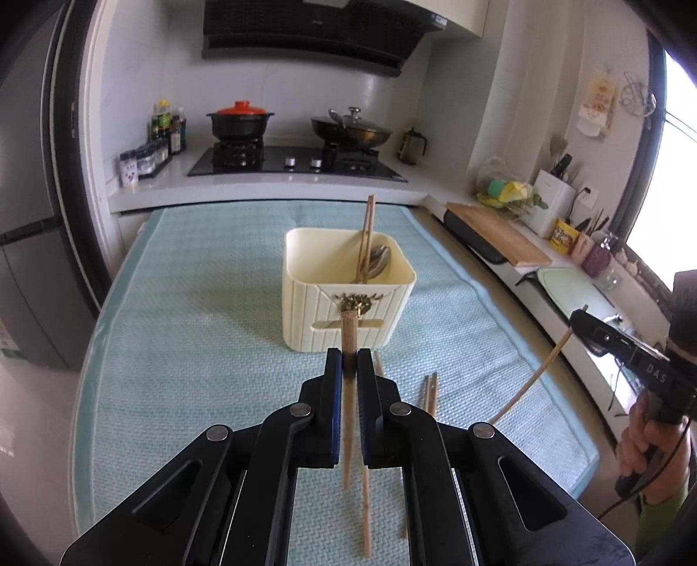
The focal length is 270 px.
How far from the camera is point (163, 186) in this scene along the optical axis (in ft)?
1.962

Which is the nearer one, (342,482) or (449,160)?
(342,482)

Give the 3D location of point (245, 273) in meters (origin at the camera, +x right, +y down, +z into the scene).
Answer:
(-0.186, -0.027, 0.472)

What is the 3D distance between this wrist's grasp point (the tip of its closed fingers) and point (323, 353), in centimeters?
25.2

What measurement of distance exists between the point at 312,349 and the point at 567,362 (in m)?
0.554

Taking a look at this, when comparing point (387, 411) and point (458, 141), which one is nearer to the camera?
point (387, 411)

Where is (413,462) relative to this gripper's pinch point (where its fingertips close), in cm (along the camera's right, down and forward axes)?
(1.7, 0.9, -7.5)

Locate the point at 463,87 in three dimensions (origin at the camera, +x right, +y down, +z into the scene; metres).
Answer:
(0.503, -0.861, 0.830)

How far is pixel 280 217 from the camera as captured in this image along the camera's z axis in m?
0.653

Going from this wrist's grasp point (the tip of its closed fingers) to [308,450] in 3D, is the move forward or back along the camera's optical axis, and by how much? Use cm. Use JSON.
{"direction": "back", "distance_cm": 6.4}

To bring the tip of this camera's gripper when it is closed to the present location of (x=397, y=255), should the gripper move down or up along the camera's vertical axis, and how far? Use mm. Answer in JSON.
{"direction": "up", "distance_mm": 82}

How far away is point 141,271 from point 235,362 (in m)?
0.299

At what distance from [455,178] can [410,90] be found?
57.3 centimetres

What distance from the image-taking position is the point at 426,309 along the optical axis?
1.602 feet

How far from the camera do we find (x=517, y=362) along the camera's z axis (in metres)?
0.417

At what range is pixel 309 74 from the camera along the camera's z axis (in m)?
0.924

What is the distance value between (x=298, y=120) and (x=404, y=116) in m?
0.546

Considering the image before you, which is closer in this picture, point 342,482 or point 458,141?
point 342,482

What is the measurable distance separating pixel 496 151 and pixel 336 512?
1244 millimetres

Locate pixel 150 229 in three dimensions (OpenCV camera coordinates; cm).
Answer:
(-48.6, -14.7, 52.8)

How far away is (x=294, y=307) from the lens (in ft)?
1.025

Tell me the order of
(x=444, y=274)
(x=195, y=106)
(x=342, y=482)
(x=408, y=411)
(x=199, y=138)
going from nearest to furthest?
(x=408, y=411) → (x=342, y=482) → (x=444, y=274) → (x=195, y=106) → (x=199, y=138)

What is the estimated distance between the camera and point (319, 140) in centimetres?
115.5

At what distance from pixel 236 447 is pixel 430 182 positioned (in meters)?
1.120

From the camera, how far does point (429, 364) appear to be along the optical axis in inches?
15.17

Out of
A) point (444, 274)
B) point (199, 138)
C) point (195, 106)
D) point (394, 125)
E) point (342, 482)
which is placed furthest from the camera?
point (394, 125)

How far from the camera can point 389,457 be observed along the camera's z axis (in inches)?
2.44
